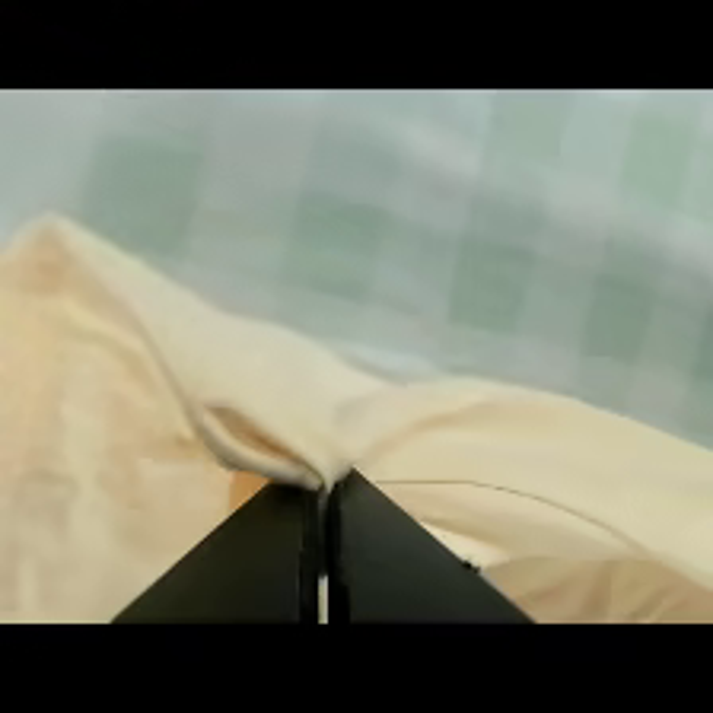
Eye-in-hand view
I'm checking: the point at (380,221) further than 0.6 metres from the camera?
no

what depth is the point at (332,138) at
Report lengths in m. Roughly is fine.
~0.30 metres

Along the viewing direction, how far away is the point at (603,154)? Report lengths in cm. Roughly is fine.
~35 centimetres

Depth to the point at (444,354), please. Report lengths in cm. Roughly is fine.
~33 centimetres

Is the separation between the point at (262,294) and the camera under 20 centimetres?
no

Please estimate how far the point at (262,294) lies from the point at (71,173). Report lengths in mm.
~80 millimetres

